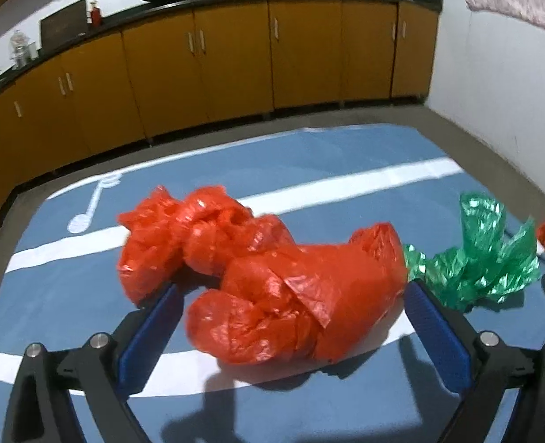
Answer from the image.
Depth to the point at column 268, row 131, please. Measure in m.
1.418 meters

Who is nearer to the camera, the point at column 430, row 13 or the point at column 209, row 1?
The point at column 209, row 1

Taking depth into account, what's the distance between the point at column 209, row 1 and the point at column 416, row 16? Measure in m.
1.230 meters

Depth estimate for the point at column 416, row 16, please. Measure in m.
1.148 meters

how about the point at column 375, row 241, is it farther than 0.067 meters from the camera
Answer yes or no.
Yes

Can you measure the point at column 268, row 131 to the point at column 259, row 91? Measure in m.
0.231 meters

